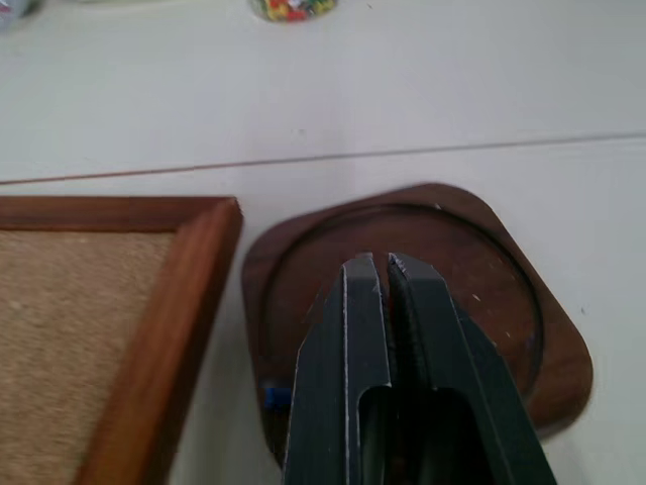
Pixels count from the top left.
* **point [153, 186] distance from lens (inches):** 6.9
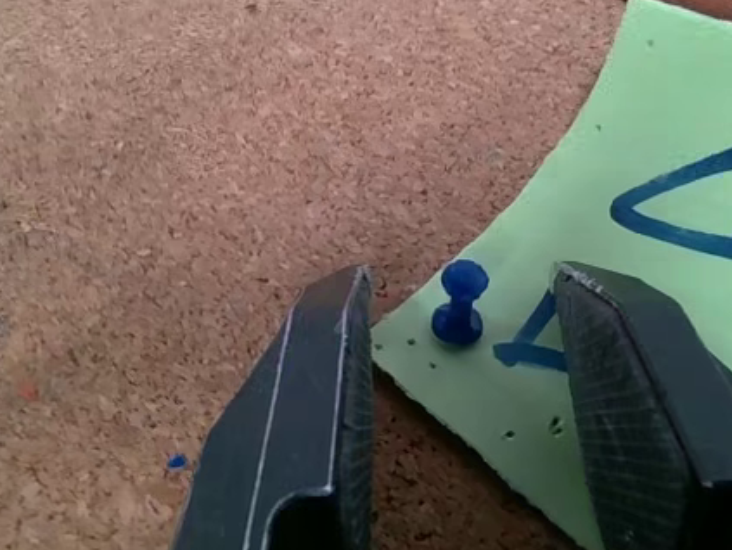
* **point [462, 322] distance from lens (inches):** 3.9
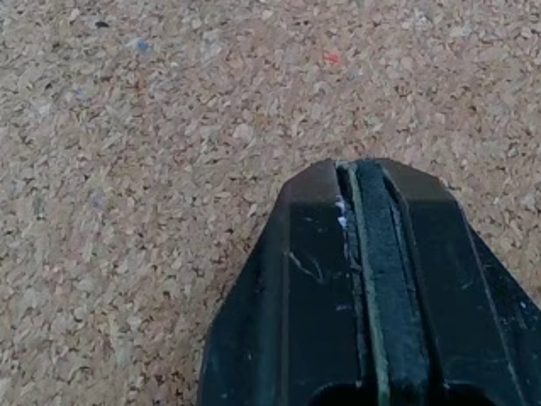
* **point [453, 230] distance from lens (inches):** 2.9
